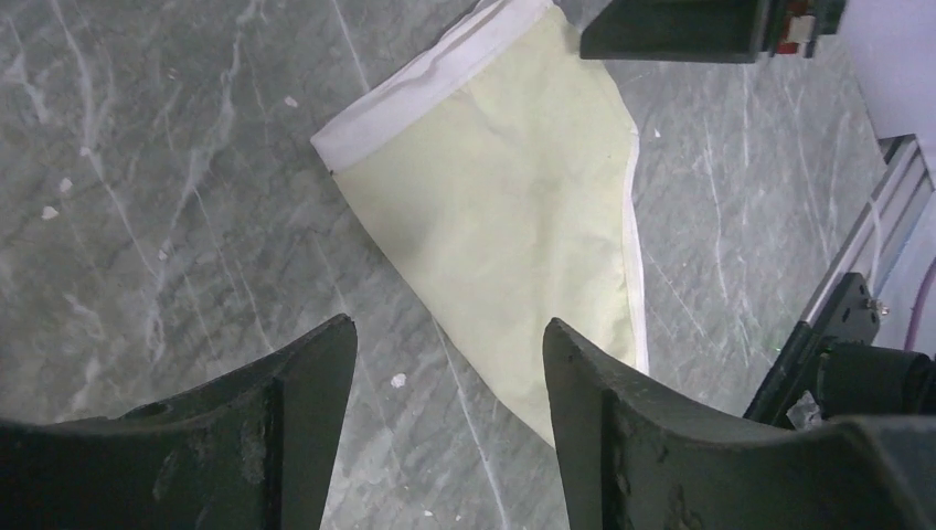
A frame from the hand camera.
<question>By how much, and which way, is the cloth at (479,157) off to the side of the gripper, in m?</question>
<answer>0.011 meters to the right</answer>
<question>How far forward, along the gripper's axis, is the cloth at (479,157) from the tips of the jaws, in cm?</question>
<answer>approximately 11.4 centimeters</answer>
